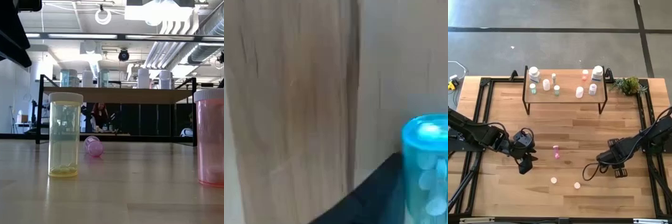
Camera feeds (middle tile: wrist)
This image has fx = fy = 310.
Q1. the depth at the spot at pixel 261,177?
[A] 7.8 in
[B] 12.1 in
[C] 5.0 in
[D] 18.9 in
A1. [C]

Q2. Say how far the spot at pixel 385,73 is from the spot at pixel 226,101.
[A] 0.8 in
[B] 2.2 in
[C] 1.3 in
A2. [B]

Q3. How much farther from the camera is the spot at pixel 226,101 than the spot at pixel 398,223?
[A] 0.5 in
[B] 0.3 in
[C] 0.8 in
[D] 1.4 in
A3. [D]

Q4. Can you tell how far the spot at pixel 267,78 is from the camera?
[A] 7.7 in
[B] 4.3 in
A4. [B]

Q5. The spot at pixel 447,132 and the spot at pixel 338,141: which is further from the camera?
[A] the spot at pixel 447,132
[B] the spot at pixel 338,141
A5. [B]

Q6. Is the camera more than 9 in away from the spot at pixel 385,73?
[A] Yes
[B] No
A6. [B]

